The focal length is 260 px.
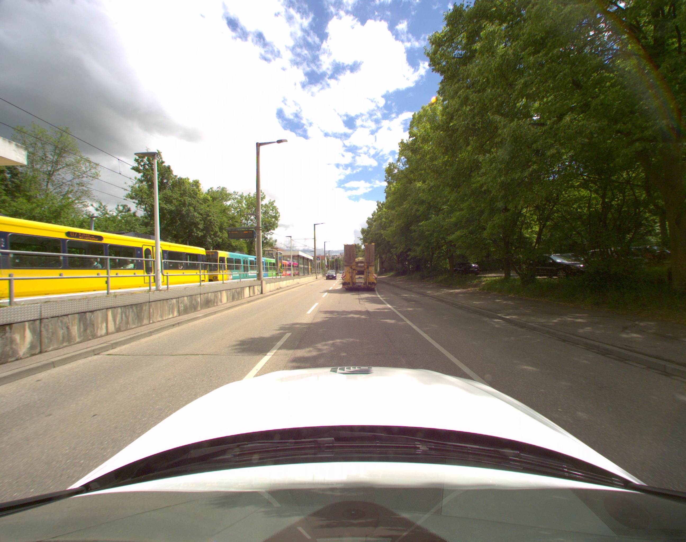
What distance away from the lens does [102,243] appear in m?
11.4

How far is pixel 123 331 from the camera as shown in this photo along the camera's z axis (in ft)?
19.6

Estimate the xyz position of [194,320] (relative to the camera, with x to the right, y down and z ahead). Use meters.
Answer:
(-4.66, 1.53, 7.77)

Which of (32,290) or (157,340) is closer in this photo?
(157,340)

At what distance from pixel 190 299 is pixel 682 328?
1281 cm

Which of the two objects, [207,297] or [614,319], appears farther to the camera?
[207,297]

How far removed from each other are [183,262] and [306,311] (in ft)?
14.7

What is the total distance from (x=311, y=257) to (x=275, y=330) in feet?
107

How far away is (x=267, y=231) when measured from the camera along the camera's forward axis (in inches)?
2048

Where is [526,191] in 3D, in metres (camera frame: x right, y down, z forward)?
(4.37, -1.88, 6.29)

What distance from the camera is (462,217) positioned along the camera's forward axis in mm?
12371

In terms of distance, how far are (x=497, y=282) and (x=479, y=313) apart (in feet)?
22.5

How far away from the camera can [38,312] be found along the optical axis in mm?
4393

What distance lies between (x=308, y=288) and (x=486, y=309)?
52.0 ft

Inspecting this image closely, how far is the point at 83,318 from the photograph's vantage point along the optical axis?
17.0ft

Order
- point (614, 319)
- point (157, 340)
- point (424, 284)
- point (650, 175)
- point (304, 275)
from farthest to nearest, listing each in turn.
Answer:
point (304, 275) > point (424, 284) > point (650, 175) > point (614, 319) > point (157, 340)

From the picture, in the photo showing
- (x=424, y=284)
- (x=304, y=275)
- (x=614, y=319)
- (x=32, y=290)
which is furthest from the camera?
(x=304, y=275)

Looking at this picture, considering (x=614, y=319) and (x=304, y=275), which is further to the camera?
(x=304, y=275)

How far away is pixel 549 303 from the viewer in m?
9.53

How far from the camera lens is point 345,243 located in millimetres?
18440

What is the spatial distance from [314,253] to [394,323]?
38274mm

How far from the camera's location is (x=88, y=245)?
13.1m

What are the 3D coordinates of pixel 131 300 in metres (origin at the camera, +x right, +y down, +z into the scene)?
(-5.34, 0.75, 6.34)
